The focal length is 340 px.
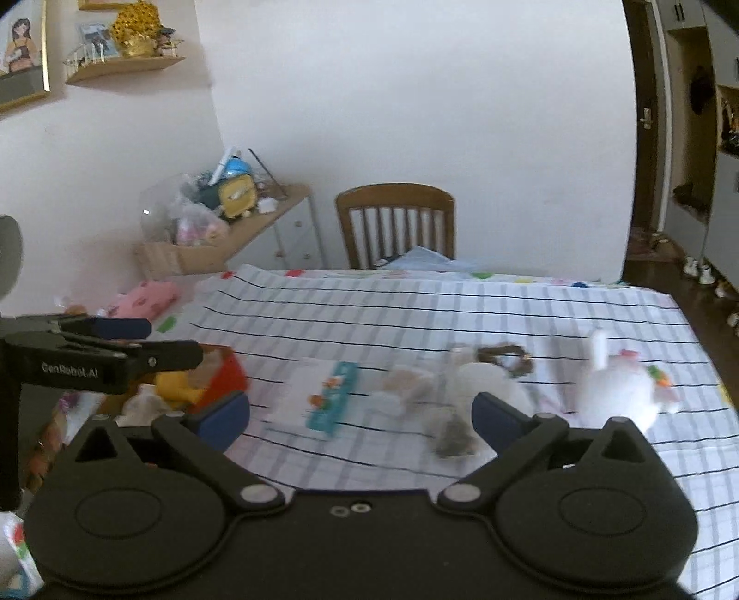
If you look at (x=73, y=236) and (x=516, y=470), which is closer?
(x=516, y=470)

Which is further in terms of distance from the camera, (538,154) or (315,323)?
(538,154)

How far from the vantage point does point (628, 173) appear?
90.2 cm

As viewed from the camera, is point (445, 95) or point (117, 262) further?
point (445, 95)

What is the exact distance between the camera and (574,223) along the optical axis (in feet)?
3.559

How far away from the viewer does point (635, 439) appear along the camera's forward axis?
6.4cm

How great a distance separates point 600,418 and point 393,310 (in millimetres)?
360

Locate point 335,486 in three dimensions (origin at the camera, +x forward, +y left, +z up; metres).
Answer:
(0.318, 0.028, -0.174)

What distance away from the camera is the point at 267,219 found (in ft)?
3.430

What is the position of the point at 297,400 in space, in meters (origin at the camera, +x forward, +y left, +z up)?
(0.398, 0.079, -0.103)

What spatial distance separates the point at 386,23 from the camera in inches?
33.38

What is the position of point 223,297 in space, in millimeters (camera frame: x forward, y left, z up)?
(664, 285, 36)

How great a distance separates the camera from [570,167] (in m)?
0.976

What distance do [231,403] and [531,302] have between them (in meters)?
0.520

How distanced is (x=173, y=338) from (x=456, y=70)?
3.716ft

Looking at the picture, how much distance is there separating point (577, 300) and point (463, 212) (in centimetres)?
78.2

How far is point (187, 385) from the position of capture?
1.379 feet

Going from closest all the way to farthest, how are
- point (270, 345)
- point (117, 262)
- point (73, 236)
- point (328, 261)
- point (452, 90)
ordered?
point (270, 345) < point (73, 236) < point (117, 262) < point (452, 90) < point (328, 261)

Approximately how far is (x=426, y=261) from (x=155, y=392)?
91.2 centimetres

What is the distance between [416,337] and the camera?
496 mm

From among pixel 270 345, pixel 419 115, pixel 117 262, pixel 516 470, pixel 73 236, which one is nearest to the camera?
pixel 516 470

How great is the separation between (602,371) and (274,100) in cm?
133.0

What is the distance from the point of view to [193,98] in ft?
3.356
